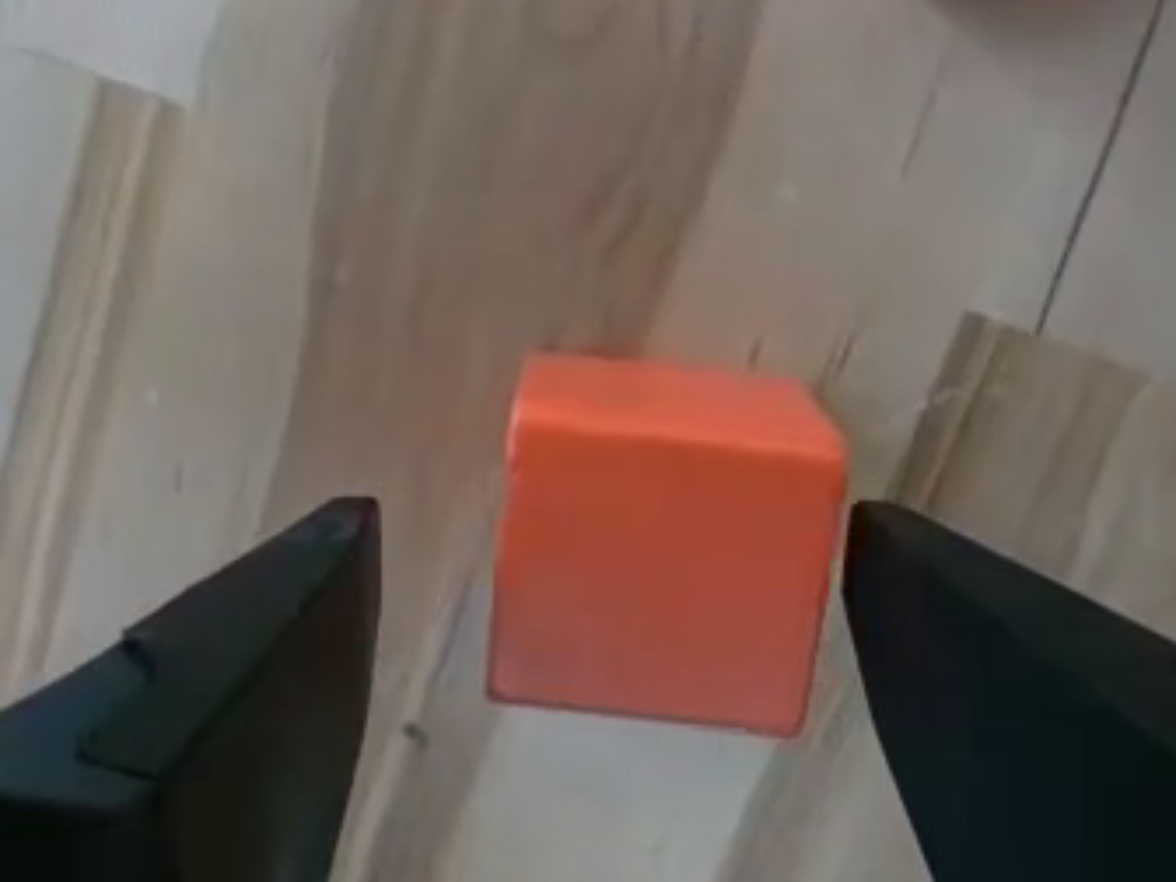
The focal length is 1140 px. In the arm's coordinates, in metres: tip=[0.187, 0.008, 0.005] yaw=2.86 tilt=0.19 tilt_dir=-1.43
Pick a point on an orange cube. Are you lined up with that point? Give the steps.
Orange cube: at (666, 537)
Spot straight below the gripper: (633, 558)
Offset right in the picture ≈ 0.003 m
Offset up in the picture ≈ 0.004 m
Picture right, in the arm's axes = (cos(yaw), sin(yaw)) = (cos(2.86), sin(2.86)) = (-0.961, 0.278)
Picture up, in the arm's axes = (-sin(yaw), cos(yaw)) = (-0.278, -0.961)
Move = offset right · picture right + offset up · picture up = 0.003 · (-0.961, 0.278) + 0.004 · (-0.278, -0.961) = (-0.004, -0.003) m
Goal = tip + move = (0.187, 0.008) + (-0.004, -0.003) = (0.183, 0.005) m
Distance to move = √((-0.004)² + (-0.003)²) = 0.005 m
Lined up (within 0.02 m)? 0.005 < 0.02, so yes
